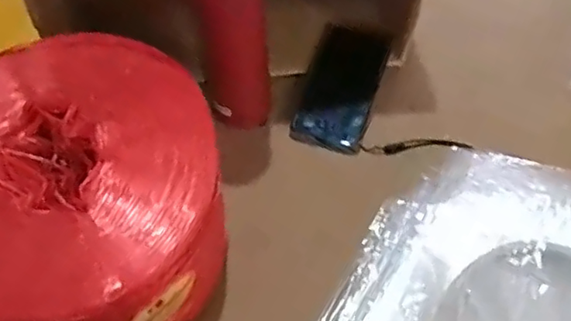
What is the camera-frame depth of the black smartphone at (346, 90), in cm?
68.4
